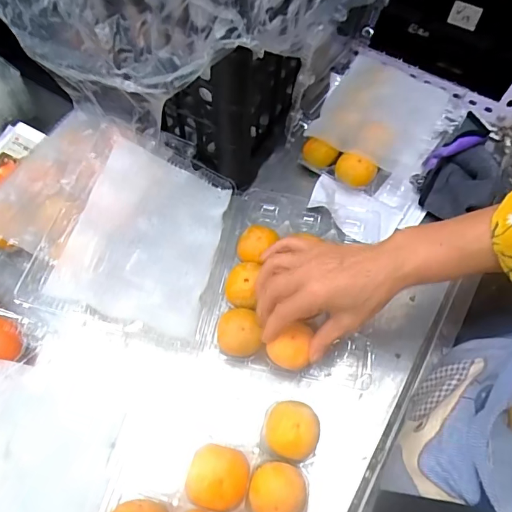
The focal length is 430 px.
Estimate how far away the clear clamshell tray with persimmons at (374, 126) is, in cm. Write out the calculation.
Endpoints: (331, 87), (437, 143)
Real size ≈ 16.7 cm
Apparent size = sqrt((437 - 331)^2 + (143 - 87)^2) = 120 px
Distance from the camera = focal length * real size / apparent size = 430 * 16.7 / 120 = 59.8 cm
